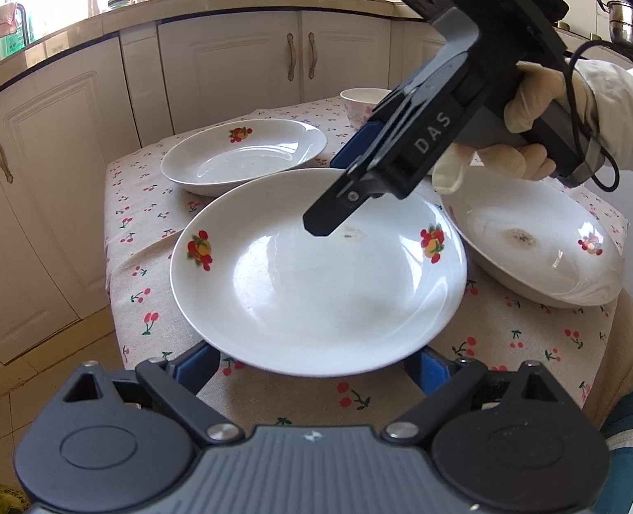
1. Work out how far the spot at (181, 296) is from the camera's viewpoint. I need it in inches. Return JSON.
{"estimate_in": 6.0}
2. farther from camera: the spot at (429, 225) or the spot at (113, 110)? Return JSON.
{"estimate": "spot at (113, 110)"}
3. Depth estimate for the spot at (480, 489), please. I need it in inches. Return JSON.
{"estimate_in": 1.4}
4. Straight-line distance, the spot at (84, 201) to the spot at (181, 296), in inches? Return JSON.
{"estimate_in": 26.3}
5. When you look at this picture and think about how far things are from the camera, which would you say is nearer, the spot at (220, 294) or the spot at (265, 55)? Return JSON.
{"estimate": "spot at (220, 294)"}
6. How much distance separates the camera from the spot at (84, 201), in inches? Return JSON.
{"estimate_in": 22.7}
